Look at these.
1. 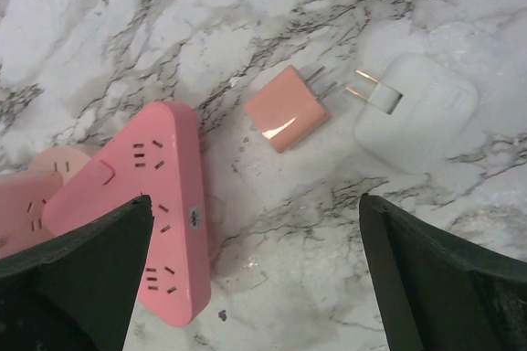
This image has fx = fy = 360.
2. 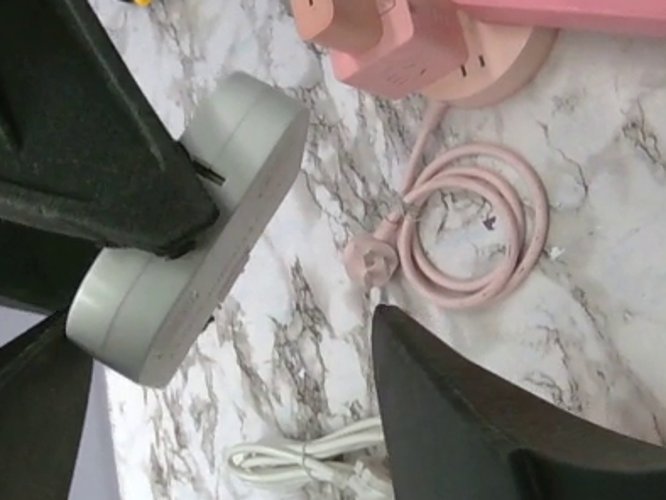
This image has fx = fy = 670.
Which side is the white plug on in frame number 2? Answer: Left.
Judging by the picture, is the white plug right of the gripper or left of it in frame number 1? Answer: Right.
